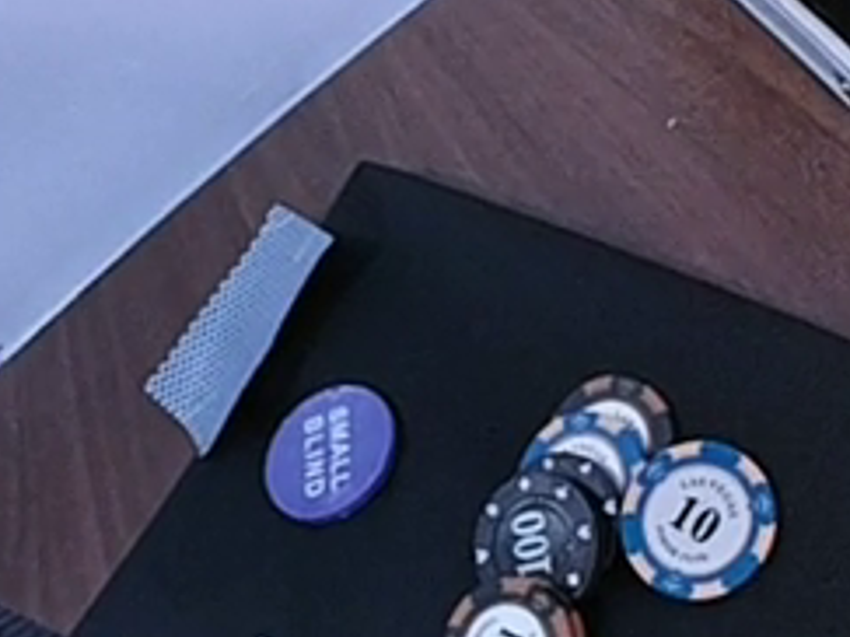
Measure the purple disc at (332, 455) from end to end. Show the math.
Physical size ≈ 4.6 cm
Opposite edges: (280, 508), (384, 404)
Apparent size = √((384 − 280)² + (508 − 404)²) = 147 px
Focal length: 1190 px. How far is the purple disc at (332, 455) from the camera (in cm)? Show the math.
Depth = focal length × physical size / apparent size = 1190 × 4.6 / 147 = 37.2 cm
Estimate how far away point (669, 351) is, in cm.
31.4
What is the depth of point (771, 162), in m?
0.334
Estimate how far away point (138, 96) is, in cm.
53.3
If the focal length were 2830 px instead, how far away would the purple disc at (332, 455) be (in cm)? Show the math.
Depth = focal length × physical size / apparent size = 2830 × 4.6 / 147 = 88.6 cm
